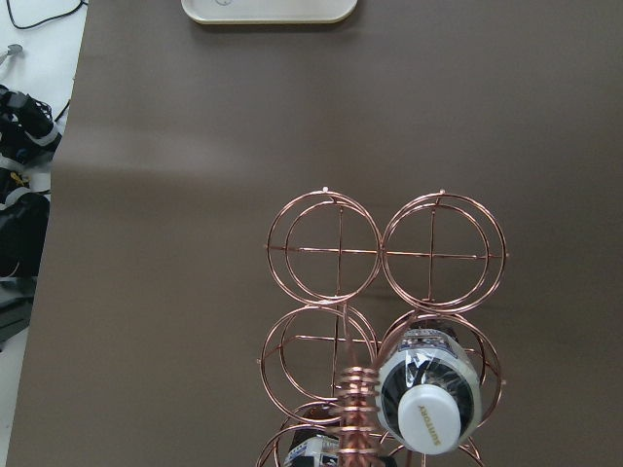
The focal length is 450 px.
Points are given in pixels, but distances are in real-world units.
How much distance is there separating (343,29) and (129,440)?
556 mm

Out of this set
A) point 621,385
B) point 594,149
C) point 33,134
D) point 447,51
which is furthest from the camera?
point 33,134

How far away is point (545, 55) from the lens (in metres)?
0.517

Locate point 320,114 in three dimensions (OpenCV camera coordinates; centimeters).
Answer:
(1.1, -14.7, 54.8)

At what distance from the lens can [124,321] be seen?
0.551 meters

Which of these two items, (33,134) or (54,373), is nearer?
(54,373)

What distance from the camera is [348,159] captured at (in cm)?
53.6

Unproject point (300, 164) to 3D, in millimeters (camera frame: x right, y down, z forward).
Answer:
(-14, -86, 544)

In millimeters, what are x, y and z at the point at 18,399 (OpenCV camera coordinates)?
(-363, 202, 558)

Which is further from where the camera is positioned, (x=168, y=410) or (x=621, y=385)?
(x=168, y=410)

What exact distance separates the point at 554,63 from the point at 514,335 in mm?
310

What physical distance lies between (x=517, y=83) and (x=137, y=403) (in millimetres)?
579

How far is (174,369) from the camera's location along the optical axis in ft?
1.755

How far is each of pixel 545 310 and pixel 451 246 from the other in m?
0.118

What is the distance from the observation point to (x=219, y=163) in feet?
1.832

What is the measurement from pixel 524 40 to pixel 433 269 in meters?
0.287

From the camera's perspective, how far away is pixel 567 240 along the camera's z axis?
0.489 metres

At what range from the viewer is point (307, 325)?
0.519m

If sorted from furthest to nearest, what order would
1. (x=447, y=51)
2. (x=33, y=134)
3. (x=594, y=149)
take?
1. (x=33, y=134)
2. (x=447, y=51)
3. (x=594, y=149)

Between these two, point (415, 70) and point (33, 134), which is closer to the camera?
point (415, 70)

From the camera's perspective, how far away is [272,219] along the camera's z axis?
1.776ft

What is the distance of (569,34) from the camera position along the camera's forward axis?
1.693 ft

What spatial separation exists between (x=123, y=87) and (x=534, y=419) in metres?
0.628
